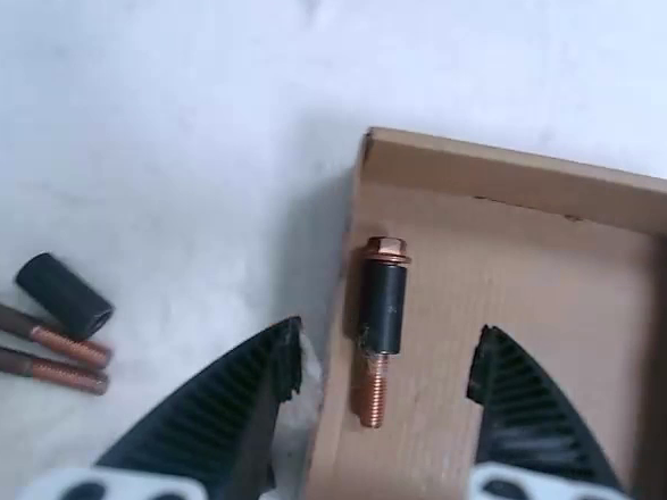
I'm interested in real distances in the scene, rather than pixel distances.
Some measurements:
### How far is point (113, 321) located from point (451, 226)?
approximately 14.5 cm

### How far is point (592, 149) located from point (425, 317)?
approximately 10.4 cm

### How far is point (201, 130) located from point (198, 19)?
approximately 4.8 cm

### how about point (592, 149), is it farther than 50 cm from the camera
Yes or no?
no

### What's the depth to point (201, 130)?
approximately 21.7 cm

